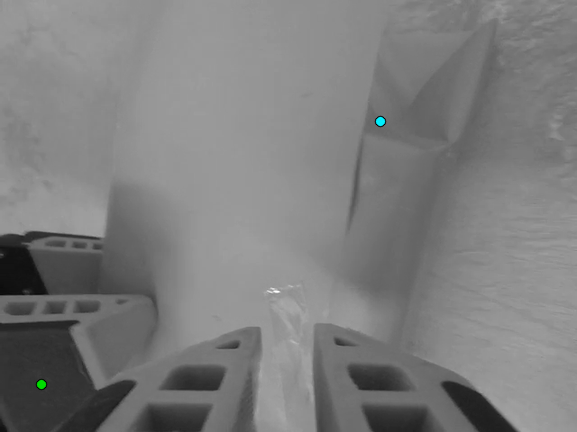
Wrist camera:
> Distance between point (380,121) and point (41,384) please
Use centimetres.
18.3 centimetres
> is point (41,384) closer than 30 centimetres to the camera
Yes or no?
yes
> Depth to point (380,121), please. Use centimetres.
17.5 centimetres
